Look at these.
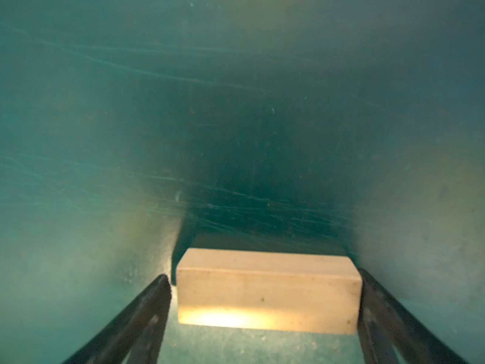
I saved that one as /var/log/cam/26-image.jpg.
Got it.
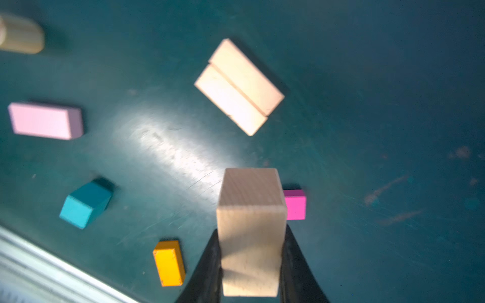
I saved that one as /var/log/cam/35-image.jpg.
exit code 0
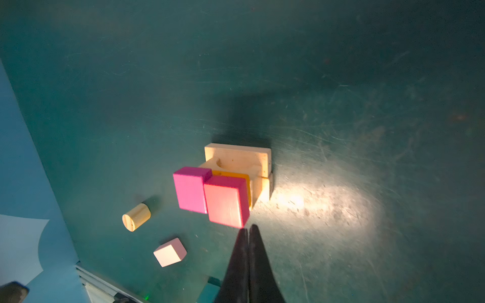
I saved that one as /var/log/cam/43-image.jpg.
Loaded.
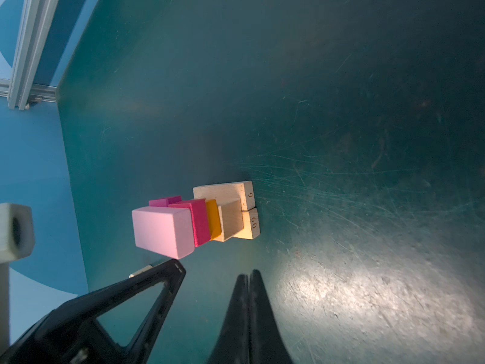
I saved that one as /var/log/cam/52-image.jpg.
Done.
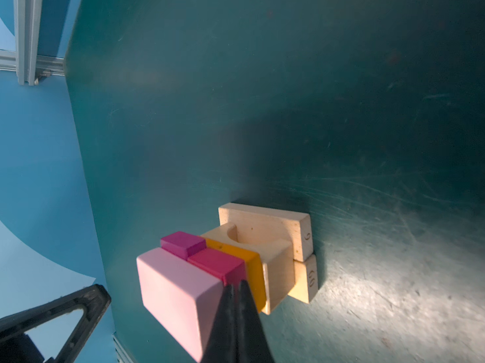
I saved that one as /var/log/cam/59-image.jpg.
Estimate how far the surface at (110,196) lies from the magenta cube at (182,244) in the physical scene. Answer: 39.6 cm
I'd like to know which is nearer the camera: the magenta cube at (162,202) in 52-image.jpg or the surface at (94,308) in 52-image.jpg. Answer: The surface at (94,308) in 52-image.jpg
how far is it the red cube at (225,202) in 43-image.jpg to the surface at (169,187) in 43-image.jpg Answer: 17.6 cm
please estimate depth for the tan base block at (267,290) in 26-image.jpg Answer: 8.4 cm
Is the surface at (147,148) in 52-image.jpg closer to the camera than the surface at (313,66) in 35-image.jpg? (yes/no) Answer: No
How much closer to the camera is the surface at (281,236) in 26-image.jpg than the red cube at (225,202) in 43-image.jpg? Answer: 2.5 cm
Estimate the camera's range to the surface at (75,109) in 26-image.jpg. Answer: 9.2 cm
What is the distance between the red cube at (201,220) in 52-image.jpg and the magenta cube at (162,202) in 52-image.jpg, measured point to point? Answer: 4.1 cm
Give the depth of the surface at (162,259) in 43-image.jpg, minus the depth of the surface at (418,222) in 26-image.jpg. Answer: 20.6 cm
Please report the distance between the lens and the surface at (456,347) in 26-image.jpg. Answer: 9.6 cm
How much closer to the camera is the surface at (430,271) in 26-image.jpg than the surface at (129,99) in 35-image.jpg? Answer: 9.6 cm
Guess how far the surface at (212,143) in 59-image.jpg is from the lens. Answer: 19.9 cm
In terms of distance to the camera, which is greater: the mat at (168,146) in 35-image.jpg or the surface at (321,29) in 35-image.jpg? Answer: The mat at (168,146) in 35-image.jpg
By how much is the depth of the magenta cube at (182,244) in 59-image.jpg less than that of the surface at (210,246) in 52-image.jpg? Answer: 12.7 cm
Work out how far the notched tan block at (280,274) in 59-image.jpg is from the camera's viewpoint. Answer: 13.4 cm
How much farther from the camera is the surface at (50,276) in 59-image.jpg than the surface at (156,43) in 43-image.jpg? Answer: 33.7 cm
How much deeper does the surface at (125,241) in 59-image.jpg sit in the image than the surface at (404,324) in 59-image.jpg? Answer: 29.9 cm
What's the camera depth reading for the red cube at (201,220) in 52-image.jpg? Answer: 15.5 cm
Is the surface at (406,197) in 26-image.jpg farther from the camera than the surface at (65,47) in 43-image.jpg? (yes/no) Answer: No
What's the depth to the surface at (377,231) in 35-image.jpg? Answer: 22.0 cm
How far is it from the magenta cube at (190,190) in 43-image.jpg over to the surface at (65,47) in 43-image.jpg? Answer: 34.6 cm
